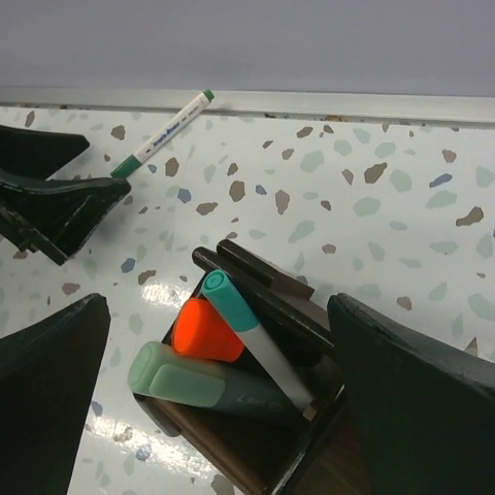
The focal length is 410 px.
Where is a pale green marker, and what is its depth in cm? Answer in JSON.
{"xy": [197, 105], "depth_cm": 38.0}
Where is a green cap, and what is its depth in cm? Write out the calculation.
Location: (165, 375)
Edge pixels: (172, 400), (182, 357)
Apparent size = sqrt((182 - 172)^2 + (400 - 357)^2) = 44 px
True size ≈ 1.9 cm
Depth = focal length * true size / apparent size = 410 * 1.9 / 44 = 17.7 cm
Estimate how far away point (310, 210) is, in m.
0.324
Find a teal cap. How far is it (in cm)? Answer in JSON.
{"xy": [220, 291], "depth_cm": 16.2}
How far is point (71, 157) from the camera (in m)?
0.392
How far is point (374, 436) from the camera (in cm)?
10.6
